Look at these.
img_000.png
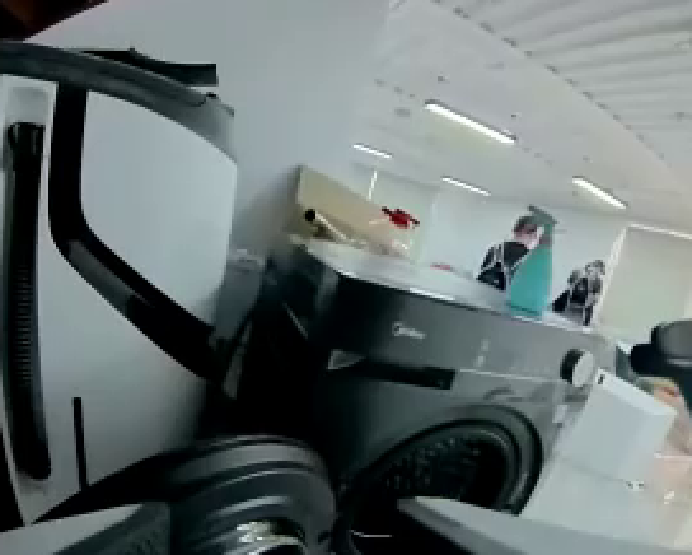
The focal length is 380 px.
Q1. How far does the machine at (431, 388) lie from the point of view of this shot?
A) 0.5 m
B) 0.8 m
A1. A

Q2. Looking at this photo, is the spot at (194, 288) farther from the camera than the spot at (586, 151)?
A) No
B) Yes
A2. A

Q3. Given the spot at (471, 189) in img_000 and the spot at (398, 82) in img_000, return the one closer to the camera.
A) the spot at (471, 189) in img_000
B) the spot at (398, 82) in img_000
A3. B

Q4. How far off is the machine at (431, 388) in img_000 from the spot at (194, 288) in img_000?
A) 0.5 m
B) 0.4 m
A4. B

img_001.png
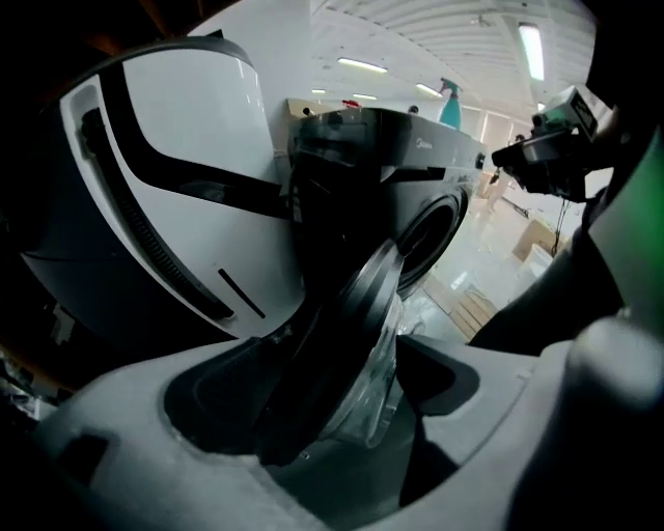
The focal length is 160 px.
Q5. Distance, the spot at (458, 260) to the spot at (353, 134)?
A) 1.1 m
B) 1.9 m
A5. B

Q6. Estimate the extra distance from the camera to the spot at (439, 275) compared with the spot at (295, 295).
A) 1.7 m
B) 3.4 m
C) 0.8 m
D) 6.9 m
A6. C

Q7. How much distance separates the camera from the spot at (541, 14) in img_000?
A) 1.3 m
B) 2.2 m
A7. B

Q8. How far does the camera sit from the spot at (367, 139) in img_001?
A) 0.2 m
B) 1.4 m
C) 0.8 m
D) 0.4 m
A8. A

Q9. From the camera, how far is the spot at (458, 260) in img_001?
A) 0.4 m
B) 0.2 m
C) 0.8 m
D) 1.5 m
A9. D

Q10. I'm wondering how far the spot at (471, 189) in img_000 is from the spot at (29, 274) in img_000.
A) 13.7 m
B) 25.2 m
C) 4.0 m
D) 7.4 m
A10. D

